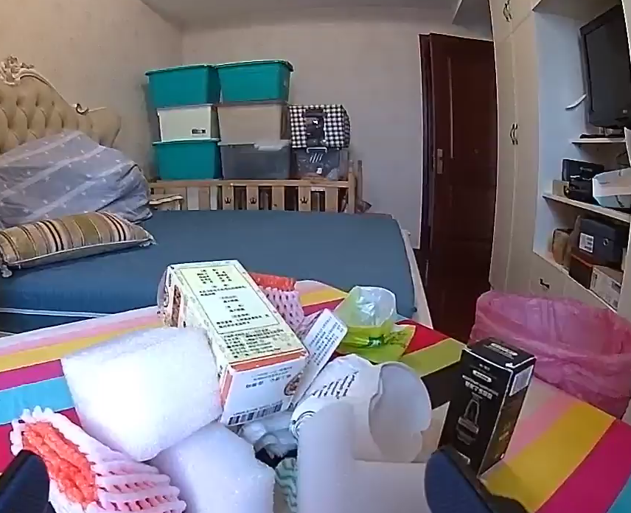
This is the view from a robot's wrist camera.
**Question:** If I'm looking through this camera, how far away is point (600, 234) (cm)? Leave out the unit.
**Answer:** 145.1

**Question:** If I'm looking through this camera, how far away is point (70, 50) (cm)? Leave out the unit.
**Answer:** 252.7

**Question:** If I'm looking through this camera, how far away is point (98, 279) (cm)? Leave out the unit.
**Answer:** 118.0

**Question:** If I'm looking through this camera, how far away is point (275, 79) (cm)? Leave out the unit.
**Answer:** 335.0

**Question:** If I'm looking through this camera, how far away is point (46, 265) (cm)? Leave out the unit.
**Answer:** 128.6

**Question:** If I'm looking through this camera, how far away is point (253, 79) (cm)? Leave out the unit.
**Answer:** 338.0

